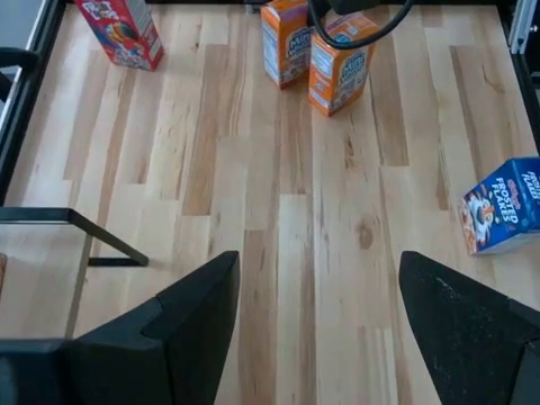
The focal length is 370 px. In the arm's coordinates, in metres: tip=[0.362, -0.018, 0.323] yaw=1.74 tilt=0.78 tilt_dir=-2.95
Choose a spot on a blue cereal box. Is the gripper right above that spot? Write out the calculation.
Blue cereal box: at (515, 208)
Where the gripper would land: (308, 344)
Offset right in the image ≈ 0.208 m
Offset up in the image ≈ 0.121 m
Image right, in the arm's axes = (cos(yaw), sin(yaw)) = (cos(1.74), sin(1.74)) = (-0.168, 0.986)
Image up, in the arm's axes = (-sin(yaw), cos(yaw)) = (-0.986, -0.168)
Move = offset right · image right + offset up · image up = 0.208 · (-0.168, 0.986) + 0.121 · (-0.986, -0.168) = (-0.154, 0.185) m
Goal = tip + move = (0.362, -0.018) + (-0.154, 0.185) = (0.208, 0.167) m
Length of the move = √((-0.154)² + 0.185²) = 0.241 m
Lined up (within 0.02 m)? 0.241 ≥ 0.02, so no
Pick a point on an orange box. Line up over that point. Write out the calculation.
Orange box: at (340, 66)
Where the gripper would land: (308, 344)
Offset right in the image ≈ 0.042 m
Offset up in the image ≈ 0.308 m
Image right, in the arm's axes = (cos(yaw), sin(yaw)) = (cos(1.74), sin(1.74)) = (-0.168, 0.986)
Image up, in the arm's axes = (-sin(yaw), cos(yaw)) = (-0.986, -0.168)
Move = offset right · image right + offset up · image up = 0.042 · (-0.168, 0.986) + 0.308 · (-0.986, -0.168) = (-0.311, -0.010) m
Goal = tip + move = (0.362, -0.018) + (-0.311, -0.010) = (0.051, -0.028) m
Length of the move = √((-0.311)² + (-0.010)²) = 0.311 m
Lined up already (within 0.02 m)? 0.311 ≥ 0.02, so no
